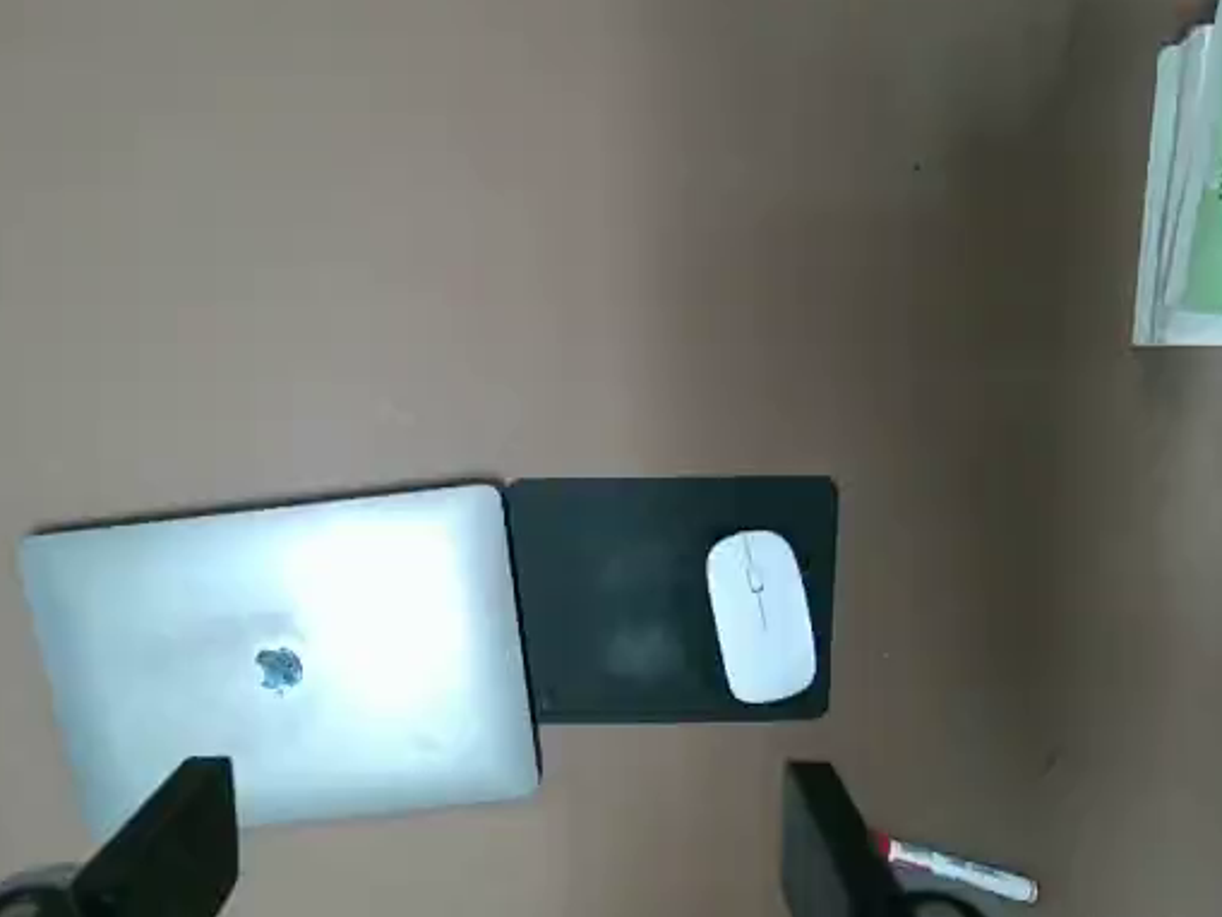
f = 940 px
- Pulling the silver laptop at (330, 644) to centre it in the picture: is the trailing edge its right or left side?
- left
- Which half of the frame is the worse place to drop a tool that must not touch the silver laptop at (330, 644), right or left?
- left
